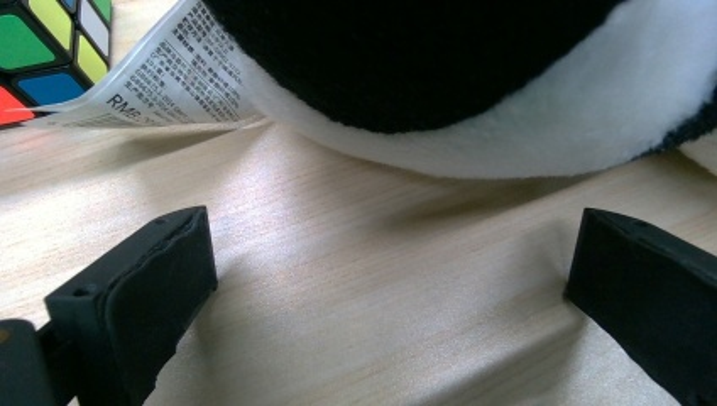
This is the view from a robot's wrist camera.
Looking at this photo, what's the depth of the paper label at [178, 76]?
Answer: Its depth is about 93 mm.
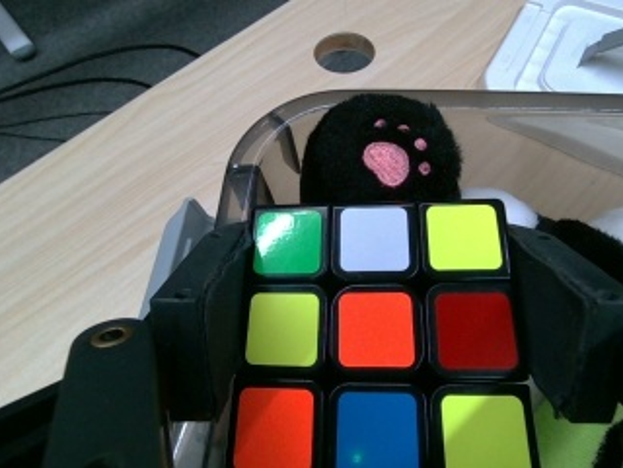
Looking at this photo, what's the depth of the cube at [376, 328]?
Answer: Its depth is about 86 mm.
